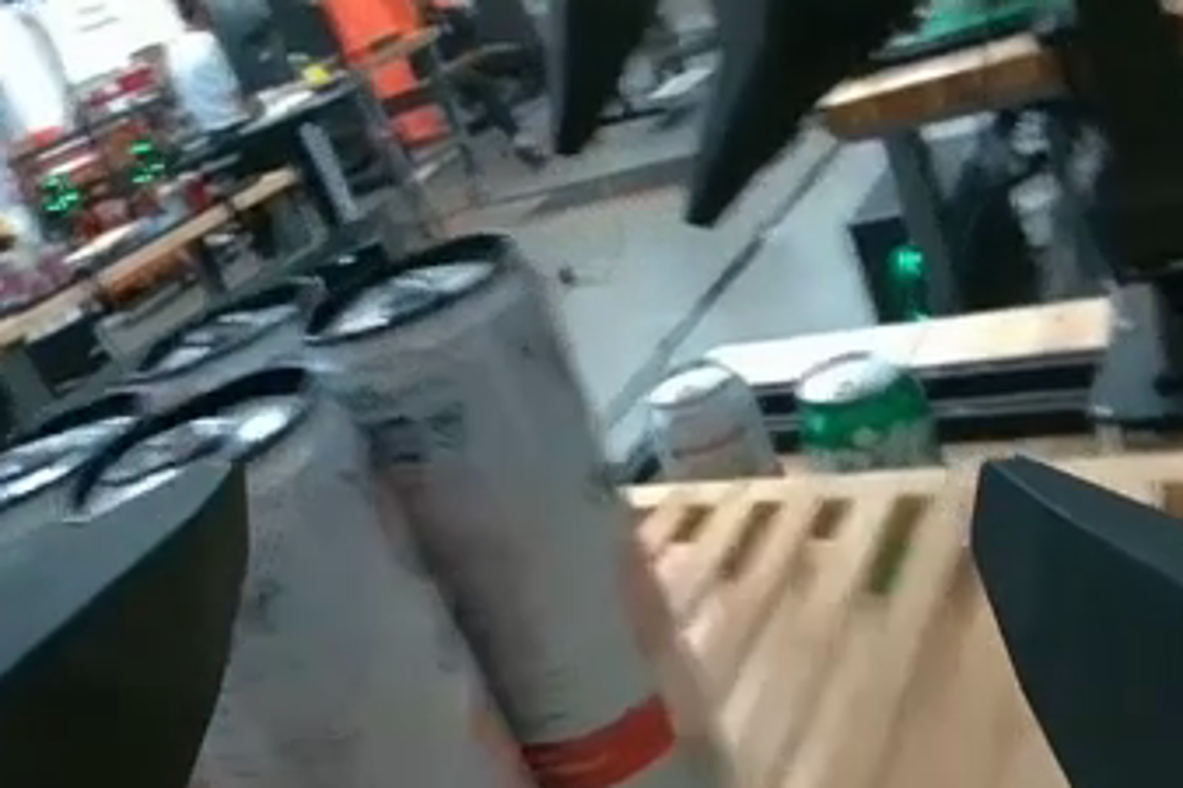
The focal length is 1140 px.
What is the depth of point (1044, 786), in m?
0.261
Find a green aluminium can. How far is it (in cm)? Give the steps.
Location: (866, 411)
Edge pixels: (798, 418), (930, 406)
Apparent span = √((930 - 798)² + (418 - 406)²) = 133 px
Physical span ≈ 6.6 cm
Depth = focal length · physical span / apparent span = 1140 · 6.6 / 133 = 56.6 cm
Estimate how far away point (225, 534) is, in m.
0.101
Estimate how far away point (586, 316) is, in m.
3.863
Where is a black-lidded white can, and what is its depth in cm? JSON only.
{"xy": [358, 775], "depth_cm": 20.4}
